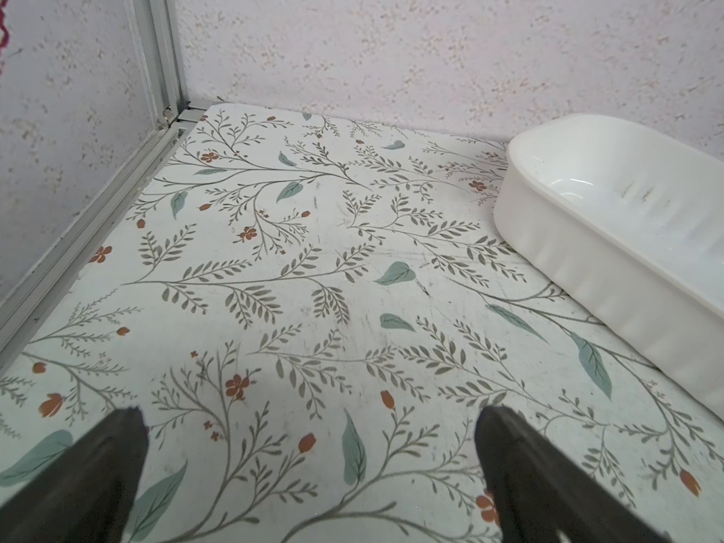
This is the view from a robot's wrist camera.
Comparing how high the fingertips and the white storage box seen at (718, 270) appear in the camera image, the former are lower.
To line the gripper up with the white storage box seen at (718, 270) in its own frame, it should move 31.6 cm to the right and 7.9 cm down.
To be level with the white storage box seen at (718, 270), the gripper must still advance 18.1 cm.
